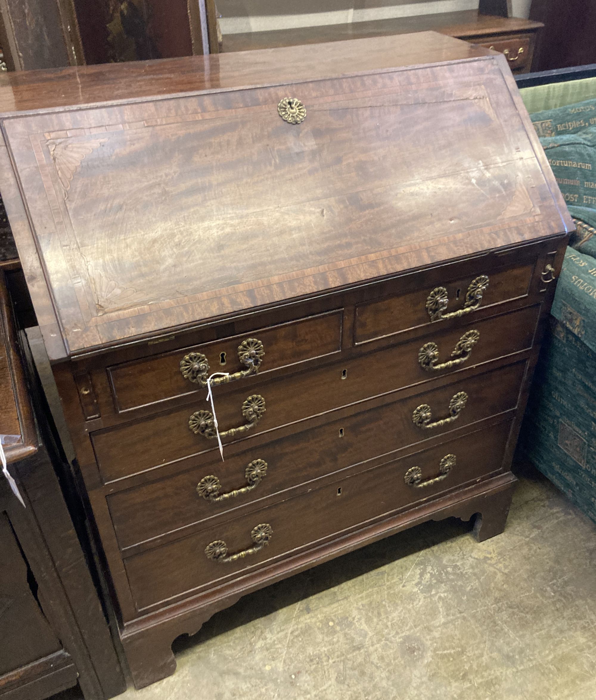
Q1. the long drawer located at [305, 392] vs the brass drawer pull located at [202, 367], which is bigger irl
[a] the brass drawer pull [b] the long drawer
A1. [b]

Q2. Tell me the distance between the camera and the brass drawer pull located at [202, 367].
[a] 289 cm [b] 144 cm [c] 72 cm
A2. [b]

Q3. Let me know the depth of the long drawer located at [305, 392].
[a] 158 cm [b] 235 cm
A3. [a]

